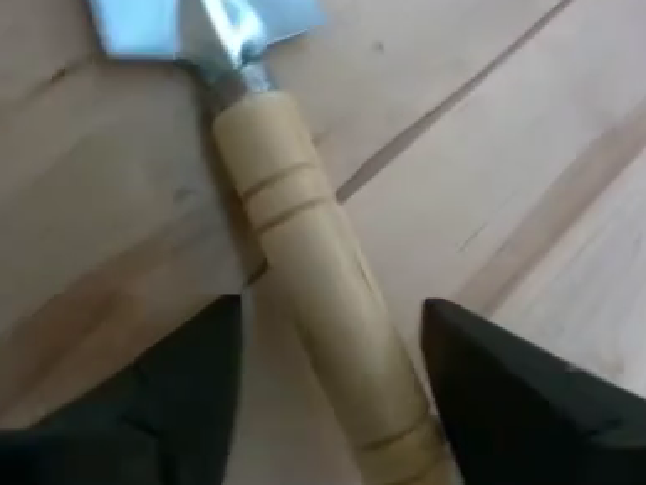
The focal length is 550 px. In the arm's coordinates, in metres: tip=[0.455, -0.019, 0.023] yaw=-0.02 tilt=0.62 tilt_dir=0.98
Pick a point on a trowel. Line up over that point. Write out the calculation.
Trowel: pixel (306, 237)
Spot straight below the gripper: (335, 320)
Error right in the image ≈ -0.009 m
Error up in the image ≈ 0.016 m
Image right, in the arm's axes = (cos(yaw), sin(yaw)) = (cos(-0.02), sin(-0.02)) = (1.000, -0.020)
Image up, in the arm's axes = (-sin(yaw), cos(yaw)) = (0.020, 1.000)
Move = error right × image right + error up × image up = -0.009 × (1.000, -0.020) + 0.016 × (0.020, 1.000) = (-0.009, 0.016) m
Target = tip + move = (0.455, -0.019) + (-0.009, 0.016) = (0.446, -0.003) m
Length of the move = √((-0.009)² + 0.016²) = 0.018 m
Lined up to begin with (within 0.02 m)? 0.018 < 0.02, so yes
